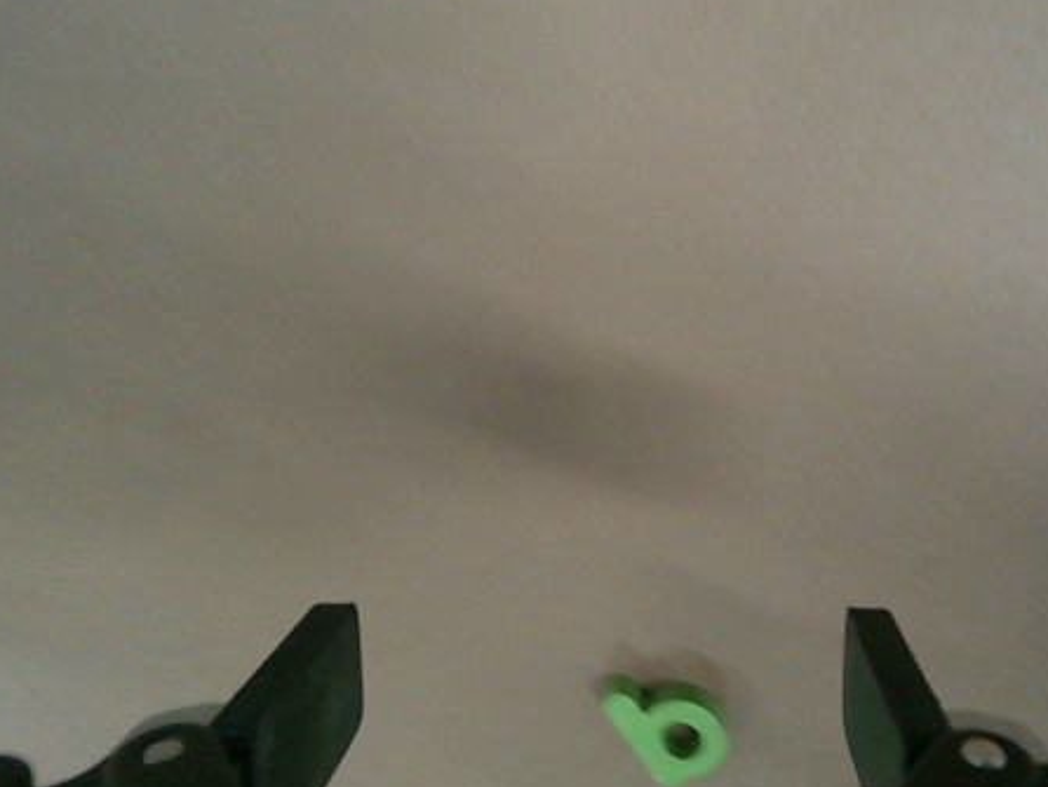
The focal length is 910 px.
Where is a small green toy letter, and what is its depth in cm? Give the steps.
Position in the image: (668, 724)
Edges: (633, 747), (706, 692)
Span in pixels = √((706 − 633)² + (747 − 692)²) = 91 px
Actual span ≈ 2.4 cm
Distance = focal length × actual span ÷ span in pixels = 910 × 2.4 ÷ 91 = 24.0 cm
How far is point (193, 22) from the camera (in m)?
0.206
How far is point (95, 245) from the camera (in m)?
0.220
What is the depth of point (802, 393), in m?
0.221
